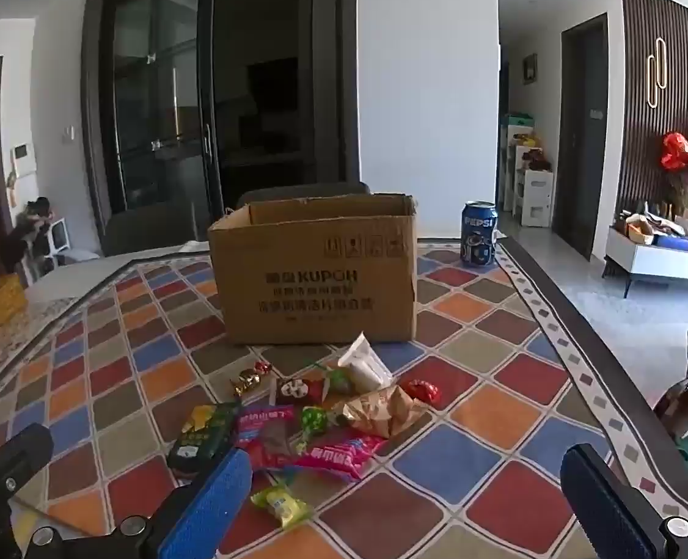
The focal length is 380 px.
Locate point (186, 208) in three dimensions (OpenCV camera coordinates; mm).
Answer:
(-499, -232, 1101)

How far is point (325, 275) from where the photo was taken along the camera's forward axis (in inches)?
16.02

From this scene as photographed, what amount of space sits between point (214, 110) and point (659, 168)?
2819mm

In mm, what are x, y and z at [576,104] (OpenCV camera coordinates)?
(2042, -1739, 2753)

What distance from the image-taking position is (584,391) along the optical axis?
0.313m

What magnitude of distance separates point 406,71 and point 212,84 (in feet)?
3.065

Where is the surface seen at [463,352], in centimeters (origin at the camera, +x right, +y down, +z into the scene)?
(13.5, 8.1, 40.5)

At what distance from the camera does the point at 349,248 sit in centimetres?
39.2

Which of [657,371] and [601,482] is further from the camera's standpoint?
[657,371]

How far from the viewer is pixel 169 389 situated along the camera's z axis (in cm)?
39.4

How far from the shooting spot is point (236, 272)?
1.370ft

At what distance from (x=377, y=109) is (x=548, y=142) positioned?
2.688 metres

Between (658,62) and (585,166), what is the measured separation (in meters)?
1.303

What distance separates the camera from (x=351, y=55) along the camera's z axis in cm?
140.1

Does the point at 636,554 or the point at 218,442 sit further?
the point at 218,442

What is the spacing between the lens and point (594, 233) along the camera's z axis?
8.428ft

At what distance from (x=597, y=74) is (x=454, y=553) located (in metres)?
3.439

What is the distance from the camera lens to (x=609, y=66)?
1.916m

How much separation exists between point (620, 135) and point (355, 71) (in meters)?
1.886

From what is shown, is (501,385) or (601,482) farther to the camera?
(501,385)

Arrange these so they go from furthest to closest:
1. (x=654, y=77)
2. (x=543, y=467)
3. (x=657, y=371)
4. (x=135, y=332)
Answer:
(x=654, y=77)
(x=657, y=371)
(x=135, y=332)
(x=543, y=467)

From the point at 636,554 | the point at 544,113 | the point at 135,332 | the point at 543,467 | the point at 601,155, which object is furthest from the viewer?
the point at 544,113

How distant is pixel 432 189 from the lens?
1.593 metres
